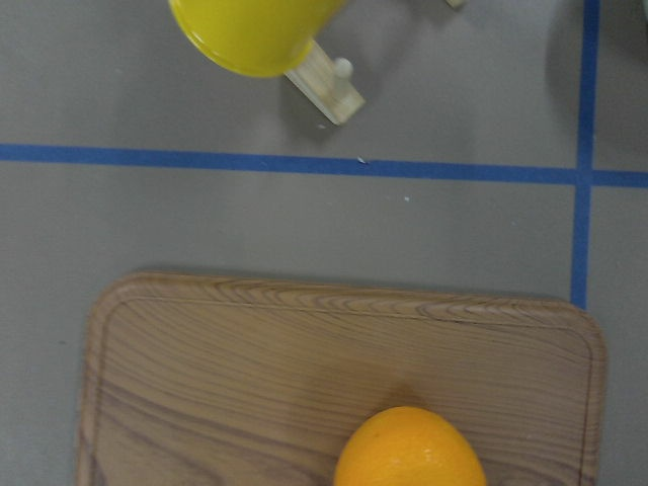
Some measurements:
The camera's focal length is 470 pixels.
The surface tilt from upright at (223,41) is 24°.
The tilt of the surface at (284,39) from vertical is 8°.
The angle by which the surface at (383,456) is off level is 42°.
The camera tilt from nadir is 2°.
